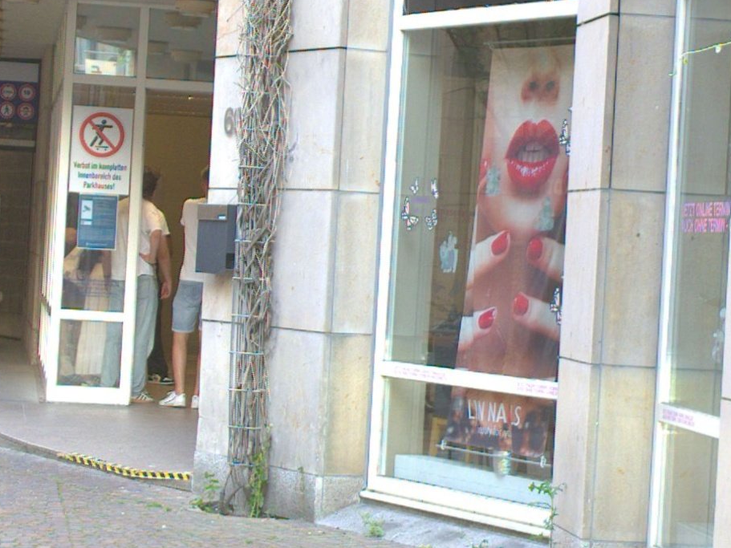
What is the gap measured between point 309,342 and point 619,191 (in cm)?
337

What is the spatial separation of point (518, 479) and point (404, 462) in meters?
1.05

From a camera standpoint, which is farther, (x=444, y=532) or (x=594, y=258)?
(x=444, y=532)

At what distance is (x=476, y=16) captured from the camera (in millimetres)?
13907

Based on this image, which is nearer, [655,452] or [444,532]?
[655,452]

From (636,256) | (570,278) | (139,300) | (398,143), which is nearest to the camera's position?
(636,256)

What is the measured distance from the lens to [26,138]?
2896 centimetres

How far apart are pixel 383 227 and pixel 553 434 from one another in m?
1.75

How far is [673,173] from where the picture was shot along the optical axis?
1170cm

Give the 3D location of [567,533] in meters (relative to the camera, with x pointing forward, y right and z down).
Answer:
(12.99, 0.95, 1.22)

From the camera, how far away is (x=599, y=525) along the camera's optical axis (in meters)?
11.8

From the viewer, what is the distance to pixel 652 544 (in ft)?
38.4

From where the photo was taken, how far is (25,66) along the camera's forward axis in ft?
94.2

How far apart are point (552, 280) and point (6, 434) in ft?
20.7

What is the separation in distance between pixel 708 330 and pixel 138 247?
393 inches

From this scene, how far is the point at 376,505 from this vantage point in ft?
47.6

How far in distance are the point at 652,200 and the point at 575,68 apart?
206 centimetres

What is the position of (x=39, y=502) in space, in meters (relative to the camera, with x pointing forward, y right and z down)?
(15.03, -1.78, 1.24)

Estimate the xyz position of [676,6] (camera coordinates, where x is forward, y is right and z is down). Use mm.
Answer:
(11685, 1322, -1129)

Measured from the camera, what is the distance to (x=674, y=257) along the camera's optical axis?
1172 centimetres

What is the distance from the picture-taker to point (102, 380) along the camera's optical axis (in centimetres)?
2113

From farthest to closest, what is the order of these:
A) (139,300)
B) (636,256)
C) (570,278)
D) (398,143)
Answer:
1. (139,300)
2. (398,143)
3. (570,278)
4. (636,256)

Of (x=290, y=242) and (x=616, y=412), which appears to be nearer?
(x=616, y=412)
